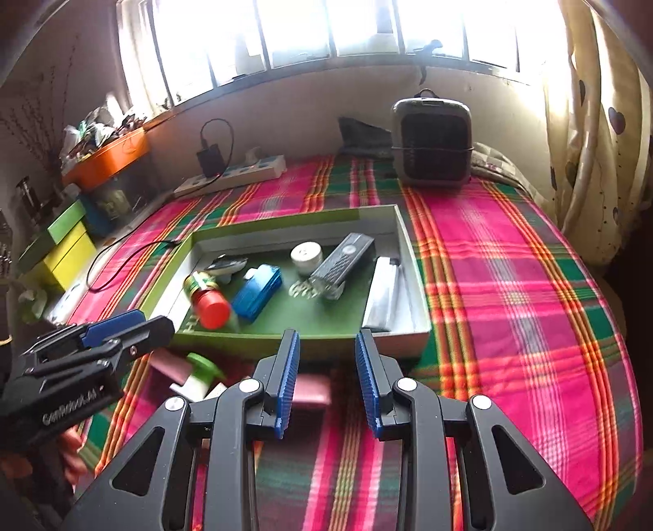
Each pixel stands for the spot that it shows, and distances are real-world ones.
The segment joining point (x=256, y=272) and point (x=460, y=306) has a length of 18.1 cm.
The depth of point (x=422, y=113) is 26.1 cm.
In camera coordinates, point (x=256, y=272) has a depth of 22.5 cm.
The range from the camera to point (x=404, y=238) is 20.5 cm.
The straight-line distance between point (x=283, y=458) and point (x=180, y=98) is 76.2 cm.
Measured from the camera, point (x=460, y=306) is 18.2 cm away.
